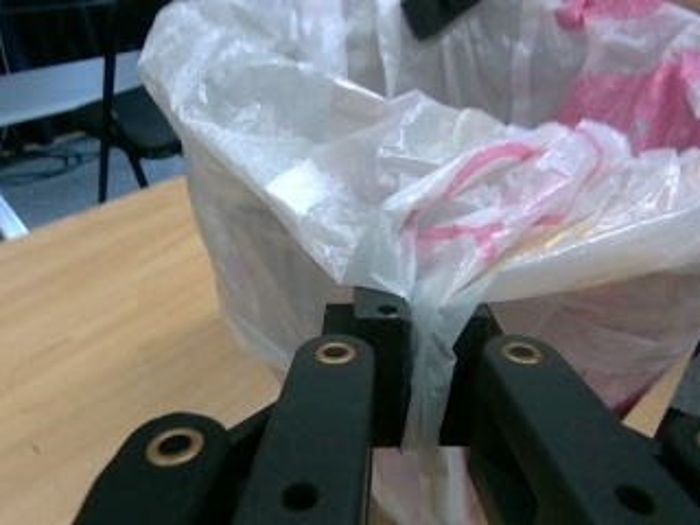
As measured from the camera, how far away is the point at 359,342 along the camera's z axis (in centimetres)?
7.7

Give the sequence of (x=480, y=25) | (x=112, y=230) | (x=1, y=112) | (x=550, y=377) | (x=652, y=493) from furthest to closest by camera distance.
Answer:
(x=1, y=112), (x=112, y=230), (x=480, y=25), (x=550, y=377), (x=652, y=493)

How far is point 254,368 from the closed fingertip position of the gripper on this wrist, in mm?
303

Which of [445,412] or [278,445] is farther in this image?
[445,412]

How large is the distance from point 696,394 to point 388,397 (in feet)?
4.672

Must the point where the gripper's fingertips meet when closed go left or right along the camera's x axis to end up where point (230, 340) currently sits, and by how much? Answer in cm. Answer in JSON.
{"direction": "left", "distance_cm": 11.5}

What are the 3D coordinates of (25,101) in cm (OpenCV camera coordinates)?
(-114.8, -56.9, 168.2)

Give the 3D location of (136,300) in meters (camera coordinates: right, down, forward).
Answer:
(-0.203, 0.036, 0.453)

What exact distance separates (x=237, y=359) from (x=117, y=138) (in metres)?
0.936

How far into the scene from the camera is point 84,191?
1773 millimetres

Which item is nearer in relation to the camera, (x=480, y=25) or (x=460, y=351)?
(x=460, y=351)

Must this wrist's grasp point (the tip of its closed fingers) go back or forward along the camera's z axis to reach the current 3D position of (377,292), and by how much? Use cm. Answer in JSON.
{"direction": "back", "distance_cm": 2.0}

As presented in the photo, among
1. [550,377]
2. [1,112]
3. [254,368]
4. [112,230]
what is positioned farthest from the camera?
[1,112]

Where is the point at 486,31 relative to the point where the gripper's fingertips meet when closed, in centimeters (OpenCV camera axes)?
(6.3, -13.2, 14.1)

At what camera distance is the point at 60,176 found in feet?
6.083

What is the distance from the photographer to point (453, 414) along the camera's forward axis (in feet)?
0.282

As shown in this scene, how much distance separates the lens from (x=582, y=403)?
0.063 m

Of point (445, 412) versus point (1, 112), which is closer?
point (445, 412)

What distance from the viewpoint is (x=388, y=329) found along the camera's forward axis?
83 millimetres

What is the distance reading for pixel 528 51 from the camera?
0.819 feet

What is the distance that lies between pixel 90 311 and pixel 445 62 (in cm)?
37.6

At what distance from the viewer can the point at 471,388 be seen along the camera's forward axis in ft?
0.278

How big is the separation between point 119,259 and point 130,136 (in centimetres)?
74.9

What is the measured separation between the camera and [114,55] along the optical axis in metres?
1.077

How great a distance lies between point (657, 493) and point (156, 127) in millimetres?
1289

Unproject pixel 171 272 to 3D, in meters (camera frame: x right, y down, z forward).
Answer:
(-0.182, 0.010, 0.487)

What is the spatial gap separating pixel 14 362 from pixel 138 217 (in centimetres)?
22.1
